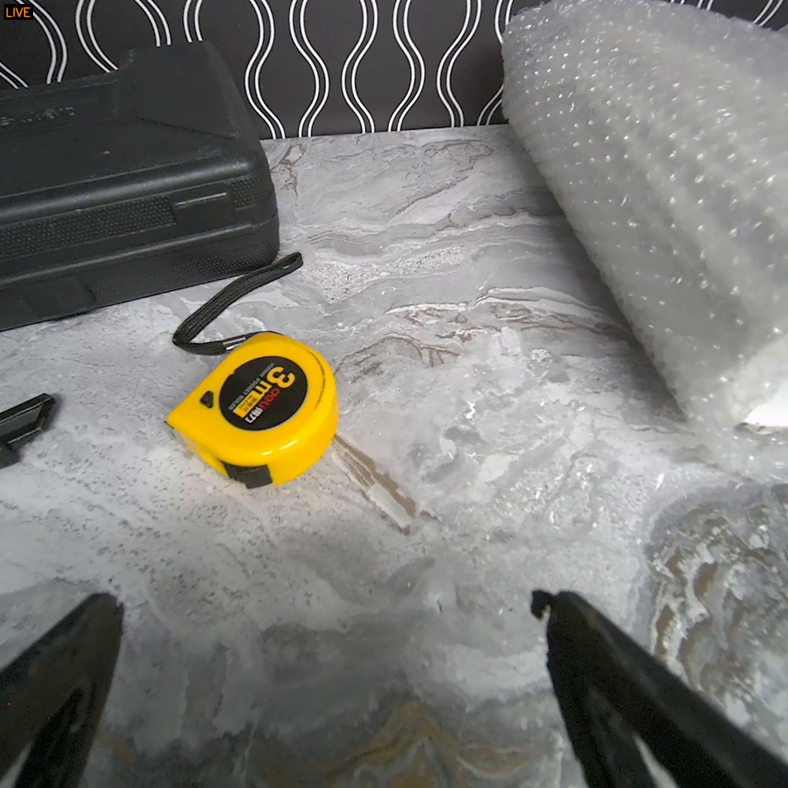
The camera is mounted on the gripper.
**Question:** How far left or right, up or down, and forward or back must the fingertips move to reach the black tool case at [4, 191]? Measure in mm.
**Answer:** 160 left; 68 up; 164 forward

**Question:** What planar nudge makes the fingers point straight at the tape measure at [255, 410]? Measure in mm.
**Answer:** 31 left; 5 up

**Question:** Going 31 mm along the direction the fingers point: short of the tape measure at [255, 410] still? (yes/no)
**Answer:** yes

